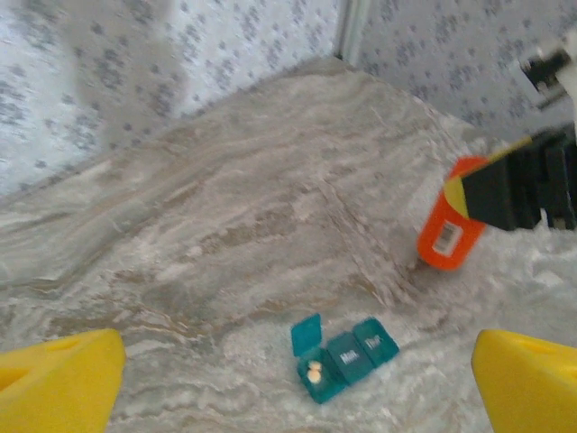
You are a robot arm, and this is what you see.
Query: Report the depth value at the orange cylindrical plastic pill bottle at (449,229). In inches, please.
Result: I'd say 13.1 inches.
Query: What depth would a depth sensor at the camera report for the grey marbled table at (225,198), in inches?
Result: Close to 17.3 inches.
Query: Is the distance from the camera to pixel (553,317) greater than the distance to pixel (406,407)? Reply YES or NO.
Result: YES
Query: Could you estimate how far pixel (455,60) is from the camera, in inches?
Result: Roughly 24.8 inches.
Query: Camera-to-pixel (181,257) range, in inches?
Result: About 14.9 inches from the camera.
